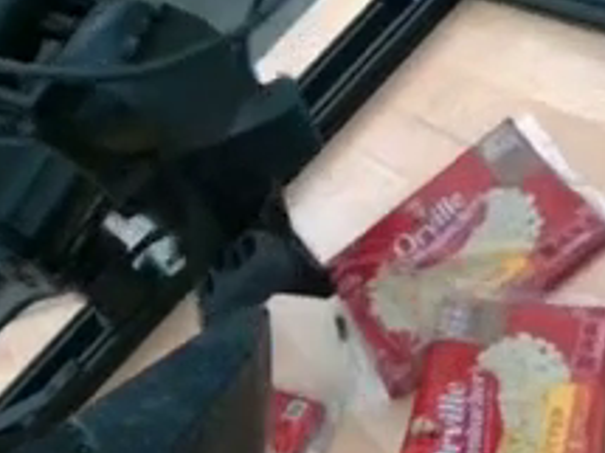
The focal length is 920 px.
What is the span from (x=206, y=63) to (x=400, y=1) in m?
0.38

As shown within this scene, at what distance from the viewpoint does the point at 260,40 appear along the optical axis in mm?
2699

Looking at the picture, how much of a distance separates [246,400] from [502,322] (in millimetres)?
427

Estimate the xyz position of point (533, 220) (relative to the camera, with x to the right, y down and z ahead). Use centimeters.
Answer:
(13.9, -0.3, 54.0)

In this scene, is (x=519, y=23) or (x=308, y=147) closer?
(x=308, y=147)

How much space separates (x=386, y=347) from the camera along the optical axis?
1.811 feet

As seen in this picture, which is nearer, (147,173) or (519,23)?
(147,173)

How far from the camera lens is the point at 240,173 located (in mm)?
502

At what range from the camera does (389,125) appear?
69.1 centimetres

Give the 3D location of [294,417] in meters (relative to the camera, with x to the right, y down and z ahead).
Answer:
(-0.004, 0.115, 0.557)

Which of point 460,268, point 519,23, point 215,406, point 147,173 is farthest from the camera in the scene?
point 519,23

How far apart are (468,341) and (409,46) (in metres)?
0.31

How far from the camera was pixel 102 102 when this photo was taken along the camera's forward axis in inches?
16.33

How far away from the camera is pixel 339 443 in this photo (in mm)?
539

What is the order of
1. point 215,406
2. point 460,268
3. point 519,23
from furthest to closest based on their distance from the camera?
point 519,23 > point 460,268 > point 215,406

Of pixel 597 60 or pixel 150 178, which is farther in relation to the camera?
pixel 597 60

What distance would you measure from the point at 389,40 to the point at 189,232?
30.5cm

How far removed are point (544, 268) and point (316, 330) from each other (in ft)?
0.54

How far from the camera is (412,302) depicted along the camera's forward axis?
1.846 ft

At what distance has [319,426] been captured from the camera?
21.76 inches

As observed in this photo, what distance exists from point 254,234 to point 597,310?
18.0 centimetres

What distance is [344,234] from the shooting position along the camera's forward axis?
64.8cm

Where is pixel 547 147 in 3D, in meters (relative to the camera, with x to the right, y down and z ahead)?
(0.156, -0.050, 0.569)
